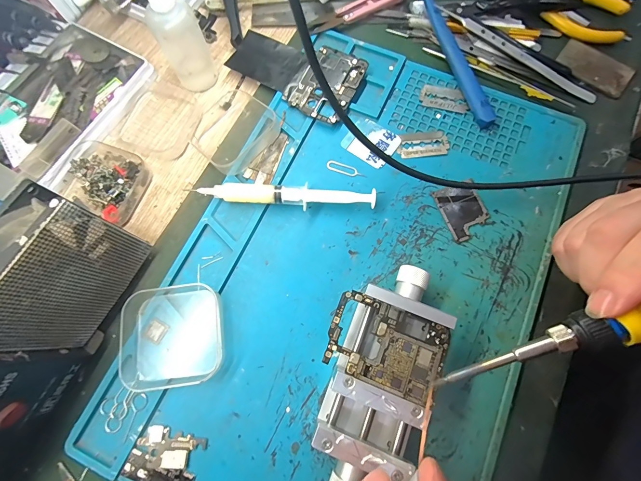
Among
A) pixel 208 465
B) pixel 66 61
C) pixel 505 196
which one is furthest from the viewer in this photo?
pixel 66 61

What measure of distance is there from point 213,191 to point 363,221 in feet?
0.38

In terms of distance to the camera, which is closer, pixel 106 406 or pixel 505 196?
pixel 106 406

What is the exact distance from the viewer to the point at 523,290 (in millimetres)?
215

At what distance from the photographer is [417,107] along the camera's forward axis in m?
0.26

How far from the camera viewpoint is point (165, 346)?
20.6cm

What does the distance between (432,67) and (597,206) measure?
0.569ft

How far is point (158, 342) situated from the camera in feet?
0.68

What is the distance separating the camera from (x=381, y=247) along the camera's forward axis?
22.7cm

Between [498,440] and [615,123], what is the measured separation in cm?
26.7

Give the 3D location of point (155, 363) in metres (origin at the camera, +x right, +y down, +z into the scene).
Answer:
(-0.110, 0.082, 0.202)

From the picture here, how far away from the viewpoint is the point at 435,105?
25.7cm

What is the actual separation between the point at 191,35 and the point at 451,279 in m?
0.26

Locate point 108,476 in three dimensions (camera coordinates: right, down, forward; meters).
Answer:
(-0.130, 0.145, 0.186)

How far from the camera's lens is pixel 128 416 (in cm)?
19.8

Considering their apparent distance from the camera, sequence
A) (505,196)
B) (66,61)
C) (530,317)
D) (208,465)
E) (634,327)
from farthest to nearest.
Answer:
(66,61)
(505,196)
(530,317)
(208,465)
(634,327)

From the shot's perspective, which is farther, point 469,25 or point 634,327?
point 469,25

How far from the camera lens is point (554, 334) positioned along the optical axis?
0.502 ft

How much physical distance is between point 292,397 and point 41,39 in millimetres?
354

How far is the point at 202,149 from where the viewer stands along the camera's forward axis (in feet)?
0.83

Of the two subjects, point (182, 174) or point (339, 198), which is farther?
point (182, 174)

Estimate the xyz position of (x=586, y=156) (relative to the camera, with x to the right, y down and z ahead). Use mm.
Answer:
(214, -67, 243)

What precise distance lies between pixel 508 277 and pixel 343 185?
0.14m
